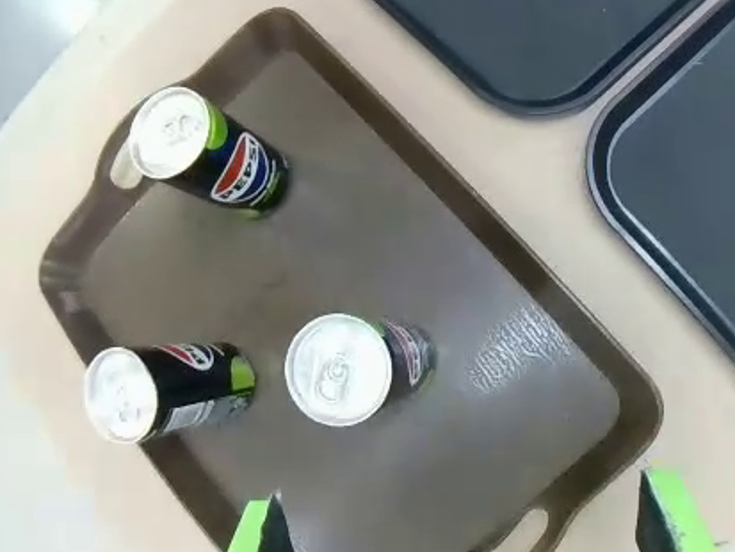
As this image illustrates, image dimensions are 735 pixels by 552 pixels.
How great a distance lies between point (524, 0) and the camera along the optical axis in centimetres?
40.5

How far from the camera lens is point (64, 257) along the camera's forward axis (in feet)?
1.559

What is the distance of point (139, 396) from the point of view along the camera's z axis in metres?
0.322

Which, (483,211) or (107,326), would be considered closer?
(483,211)

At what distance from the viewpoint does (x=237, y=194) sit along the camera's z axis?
0.380 meters

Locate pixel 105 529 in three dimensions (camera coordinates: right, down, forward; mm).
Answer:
(-213, 198, 460)

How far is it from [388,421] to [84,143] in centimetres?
33.3

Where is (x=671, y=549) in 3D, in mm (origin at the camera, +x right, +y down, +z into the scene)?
(54, 50, 101)

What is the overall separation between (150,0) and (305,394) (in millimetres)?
1415

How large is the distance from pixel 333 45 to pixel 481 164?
139mm

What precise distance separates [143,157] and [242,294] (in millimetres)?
135

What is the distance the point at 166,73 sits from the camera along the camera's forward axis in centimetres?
47.9

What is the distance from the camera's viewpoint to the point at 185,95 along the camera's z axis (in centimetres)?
33.0

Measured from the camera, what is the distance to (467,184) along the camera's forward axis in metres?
0.388

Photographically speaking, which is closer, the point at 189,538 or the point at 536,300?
the point at 536,300

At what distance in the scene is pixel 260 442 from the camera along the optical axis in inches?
16.81

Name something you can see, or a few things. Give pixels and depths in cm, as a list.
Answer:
- brown tray [454,421]: 39.4 cm

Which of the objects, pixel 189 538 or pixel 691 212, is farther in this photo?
pixel 189 538
